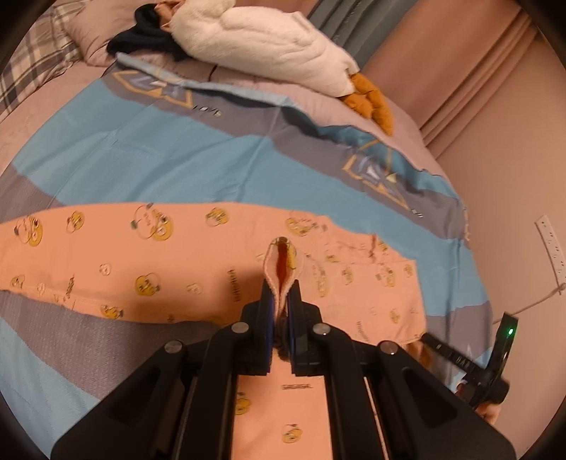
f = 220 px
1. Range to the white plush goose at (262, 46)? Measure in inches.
around 13 inches
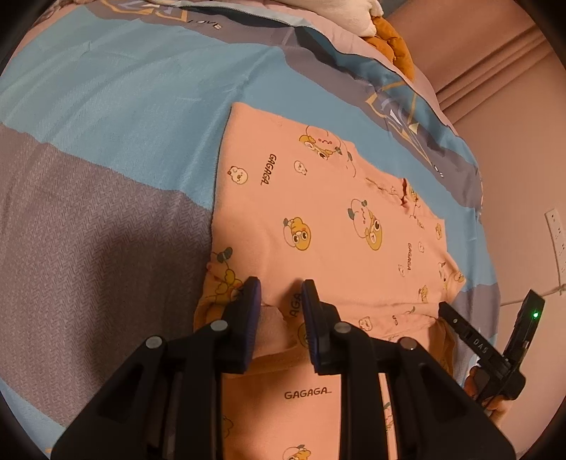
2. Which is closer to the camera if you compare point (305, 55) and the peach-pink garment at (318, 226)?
the peach-pink garment at (318, 226)
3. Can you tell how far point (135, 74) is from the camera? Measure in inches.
around 5 inches
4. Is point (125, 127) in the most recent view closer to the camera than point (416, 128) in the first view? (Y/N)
Y
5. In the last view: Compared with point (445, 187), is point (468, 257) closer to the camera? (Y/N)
Y
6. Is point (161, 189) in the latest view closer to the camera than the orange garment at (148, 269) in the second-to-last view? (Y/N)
Y
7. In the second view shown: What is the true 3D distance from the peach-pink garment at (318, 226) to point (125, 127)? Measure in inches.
around 6 inches
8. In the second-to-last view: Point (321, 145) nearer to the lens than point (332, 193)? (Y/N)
N
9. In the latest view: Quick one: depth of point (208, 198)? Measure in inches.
around 5 inches
